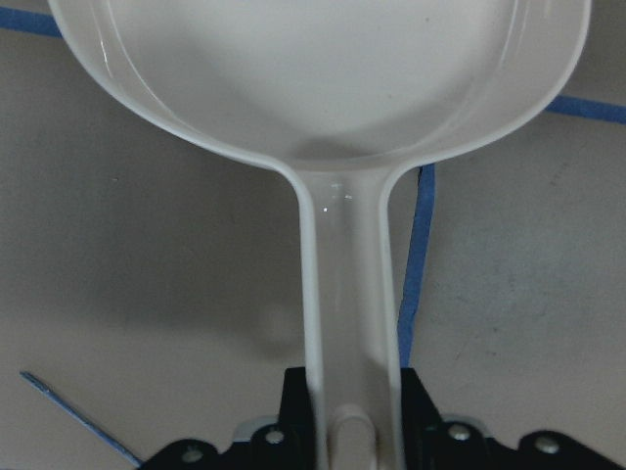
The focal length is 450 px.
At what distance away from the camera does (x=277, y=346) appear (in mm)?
251

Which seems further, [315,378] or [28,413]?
[28,413]

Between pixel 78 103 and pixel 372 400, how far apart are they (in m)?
0.199

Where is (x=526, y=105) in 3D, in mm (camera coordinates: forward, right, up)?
(181, 84, 53)

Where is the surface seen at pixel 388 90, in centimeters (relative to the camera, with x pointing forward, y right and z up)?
(21.8, 3.5, 7.0)

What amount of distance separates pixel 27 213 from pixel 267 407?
0.532 ft

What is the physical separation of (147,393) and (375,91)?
19.8 cm

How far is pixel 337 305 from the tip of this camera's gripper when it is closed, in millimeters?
39

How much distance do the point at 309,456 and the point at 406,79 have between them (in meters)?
0.172

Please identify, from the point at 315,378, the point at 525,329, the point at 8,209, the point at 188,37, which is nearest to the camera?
the point at 315,378

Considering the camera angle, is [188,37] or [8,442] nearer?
[188,37]

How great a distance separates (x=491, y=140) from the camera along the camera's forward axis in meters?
0.169

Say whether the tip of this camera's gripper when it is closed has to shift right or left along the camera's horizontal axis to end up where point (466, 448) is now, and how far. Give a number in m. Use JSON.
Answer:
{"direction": "right", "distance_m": 0.023}

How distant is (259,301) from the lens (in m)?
0.247

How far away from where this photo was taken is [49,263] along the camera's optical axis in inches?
9.18

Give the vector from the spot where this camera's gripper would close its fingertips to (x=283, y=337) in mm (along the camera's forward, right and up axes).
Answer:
(91, -30, 2)

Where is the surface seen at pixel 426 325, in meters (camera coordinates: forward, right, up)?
(0.259, 0.064, -0.051)

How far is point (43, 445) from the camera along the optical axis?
24.3cm

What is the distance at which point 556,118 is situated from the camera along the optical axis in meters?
0.254

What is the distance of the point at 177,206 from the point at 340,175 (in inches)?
4.49

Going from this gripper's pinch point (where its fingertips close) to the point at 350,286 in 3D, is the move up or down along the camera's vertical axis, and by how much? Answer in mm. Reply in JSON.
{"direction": "up", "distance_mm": 41}

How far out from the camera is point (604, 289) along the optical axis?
26.9 cm

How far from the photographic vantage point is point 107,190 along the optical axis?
0.762ft

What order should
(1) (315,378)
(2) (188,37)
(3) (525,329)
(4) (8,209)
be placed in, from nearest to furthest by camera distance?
(1) (315,378)
(2) (188,37)
(4) (8,209)
(3) (525,329)

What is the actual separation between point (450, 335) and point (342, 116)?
139 mm

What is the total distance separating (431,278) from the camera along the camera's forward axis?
10.10 inches

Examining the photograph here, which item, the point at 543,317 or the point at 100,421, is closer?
the point at 100,421
